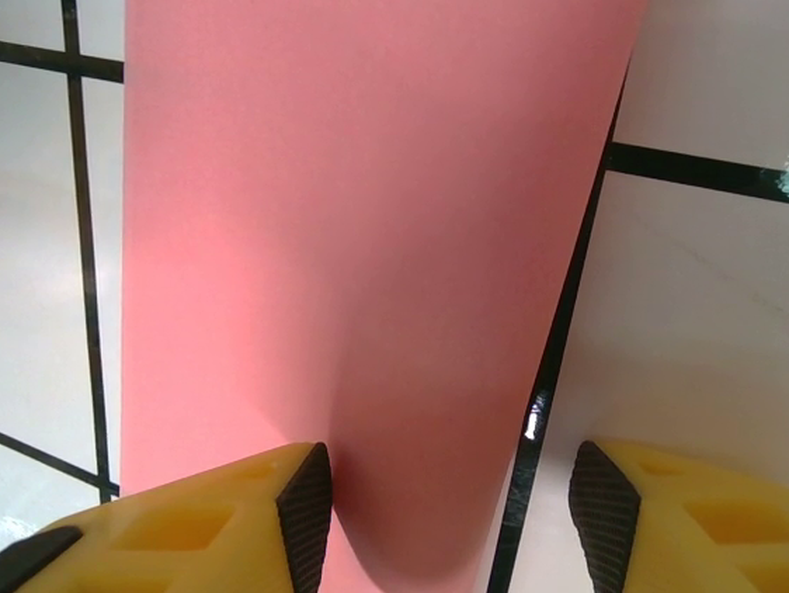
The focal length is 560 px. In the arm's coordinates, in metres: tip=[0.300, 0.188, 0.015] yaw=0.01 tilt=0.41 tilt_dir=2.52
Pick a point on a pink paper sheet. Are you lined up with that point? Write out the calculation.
Pink paper sheet: at (371, 104)
Going straight down, the gripper lands at: (468, 450)
Offset right in the picture ≈ -0.014 m
Offset up in the picture ≈ 0.059 m
Picture right, in the arm's axes = (cos(yaw), sin(yaw)) = (cos(0.01), sin(0.01)) = (1.000, 0.010)
Picture up, in the arm's axes = (-sin(yaw), cos(yaw)) = (-0.010, 1.000)
Move = offset right × picture right + offset up × picture up = -0.014 × (1.000, 0.010) + 0.059 × (-0.010, 1.000) = (-0.015, 0.059) m
Target = tip + move = (0.300, 0.188) + (-0.015, 0.059) = (0.285, 0.247) m
Length of the move = √((-0.015)² + 0.059²) = 0.061 m
Lined up (within 0.02 m)? 0.061 ≥ 0.02, so no
